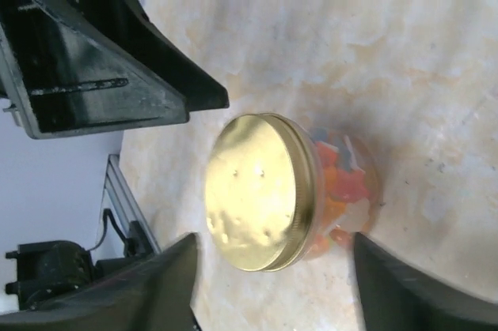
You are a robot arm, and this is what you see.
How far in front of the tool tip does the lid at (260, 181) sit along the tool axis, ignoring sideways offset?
31 millimetres
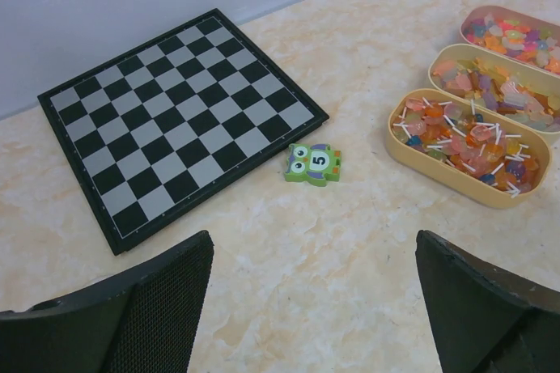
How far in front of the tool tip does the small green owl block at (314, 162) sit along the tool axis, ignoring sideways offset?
237 millimetres
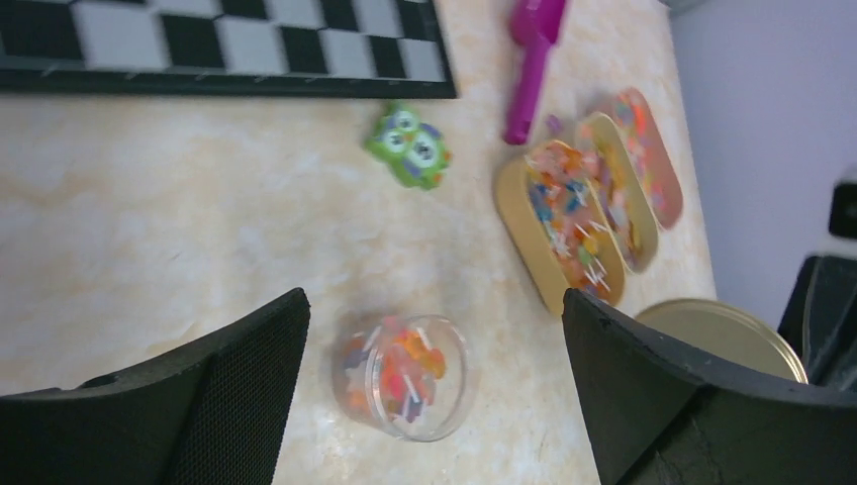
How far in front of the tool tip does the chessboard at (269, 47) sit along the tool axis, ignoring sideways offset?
208 millimetres
